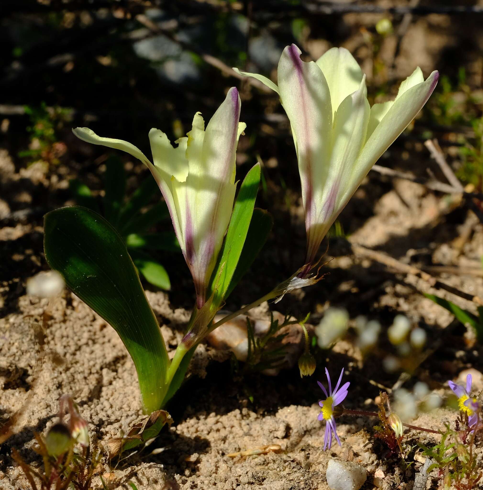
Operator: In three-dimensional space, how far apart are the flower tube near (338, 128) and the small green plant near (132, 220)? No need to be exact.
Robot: approximately 84 mm
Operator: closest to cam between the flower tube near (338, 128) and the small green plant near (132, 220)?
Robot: the flower tube
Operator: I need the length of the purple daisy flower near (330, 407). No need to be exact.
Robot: approximately 18 mm
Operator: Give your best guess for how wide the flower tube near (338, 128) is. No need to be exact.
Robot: approximately 35 mm
